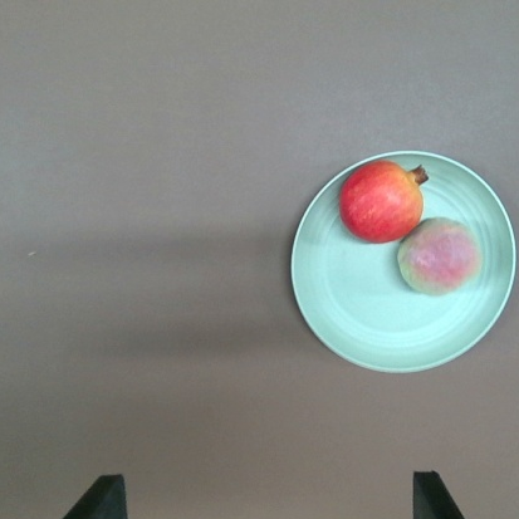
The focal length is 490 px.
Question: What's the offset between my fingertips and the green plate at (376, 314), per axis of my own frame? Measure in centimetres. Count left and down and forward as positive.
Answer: [-9.3, -0.7, +35.7]

